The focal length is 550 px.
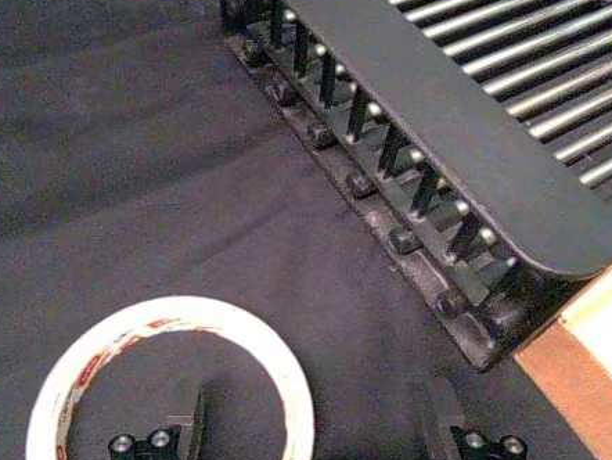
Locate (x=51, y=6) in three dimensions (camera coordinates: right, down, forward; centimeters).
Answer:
(-14.6, -12.9, 30.8)

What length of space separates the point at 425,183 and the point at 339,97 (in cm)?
7.8

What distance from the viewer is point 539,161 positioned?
14.6cm

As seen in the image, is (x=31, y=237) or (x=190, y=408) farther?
(x=31, y=237)

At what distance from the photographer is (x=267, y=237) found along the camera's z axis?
9.11 inches

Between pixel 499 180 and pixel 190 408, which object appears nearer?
pixel 499 180

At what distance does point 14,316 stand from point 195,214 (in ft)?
0.267

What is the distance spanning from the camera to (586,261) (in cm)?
12.9

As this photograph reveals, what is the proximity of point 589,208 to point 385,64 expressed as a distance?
70mm

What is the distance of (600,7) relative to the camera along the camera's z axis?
0.323 meters

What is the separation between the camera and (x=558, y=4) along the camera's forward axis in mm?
311

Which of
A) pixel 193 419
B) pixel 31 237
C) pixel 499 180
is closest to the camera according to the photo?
pixel 499 180

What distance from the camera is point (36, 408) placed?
178 mm

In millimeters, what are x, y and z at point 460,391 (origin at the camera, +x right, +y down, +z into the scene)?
(56, 59, 200)

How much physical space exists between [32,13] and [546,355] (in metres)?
0.313

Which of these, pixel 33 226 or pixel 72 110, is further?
pixel 72 110

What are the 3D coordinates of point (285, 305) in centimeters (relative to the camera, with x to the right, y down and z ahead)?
(-0.8, 3.0, 21.5)

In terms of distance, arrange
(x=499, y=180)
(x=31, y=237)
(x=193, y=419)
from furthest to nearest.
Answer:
(x=31, y=237)
(x=193, y=419)
(x=499, y=180)

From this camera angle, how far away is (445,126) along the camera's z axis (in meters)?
0.151

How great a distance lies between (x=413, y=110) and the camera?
155 mm

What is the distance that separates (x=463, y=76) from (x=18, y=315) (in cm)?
18.0

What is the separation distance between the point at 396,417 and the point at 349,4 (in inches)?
5.62

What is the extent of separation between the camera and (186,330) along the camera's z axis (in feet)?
0.678
